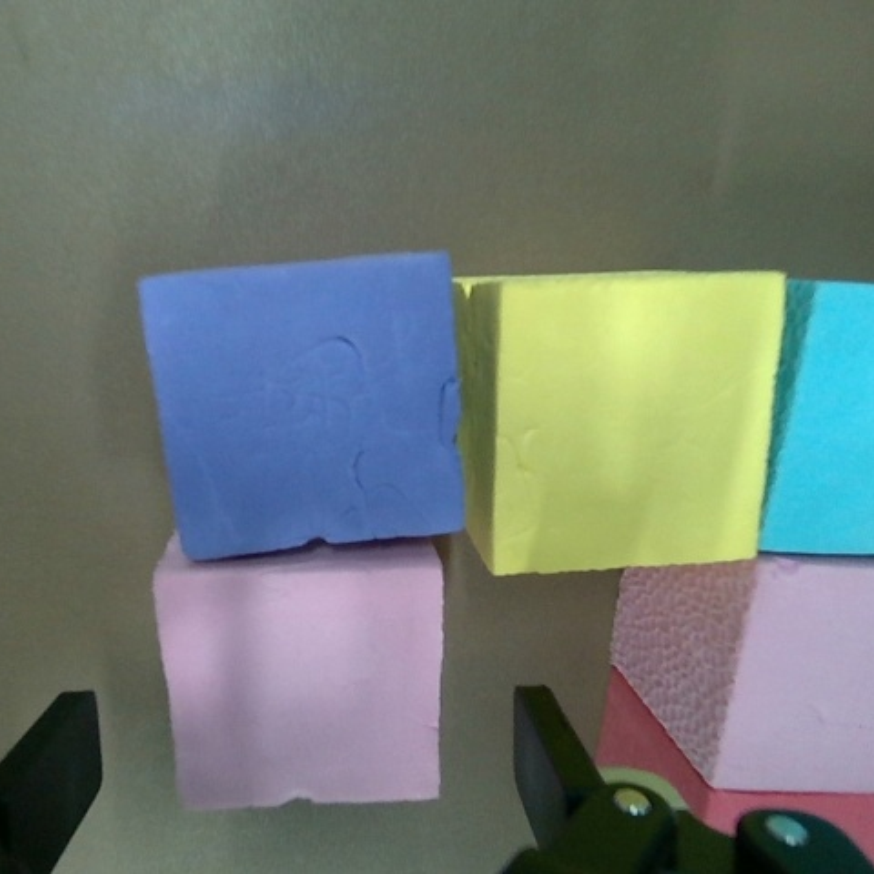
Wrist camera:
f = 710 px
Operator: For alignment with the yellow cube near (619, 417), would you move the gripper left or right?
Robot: right
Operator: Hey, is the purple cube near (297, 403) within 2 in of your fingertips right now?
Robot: no
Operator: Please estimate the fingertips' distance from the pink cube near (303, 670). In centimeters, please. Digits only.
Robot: 1.7
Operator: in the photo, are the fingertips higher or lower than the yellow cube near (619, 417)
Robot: lower
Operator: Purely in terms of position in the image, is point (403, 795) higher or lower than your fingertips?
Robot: lower
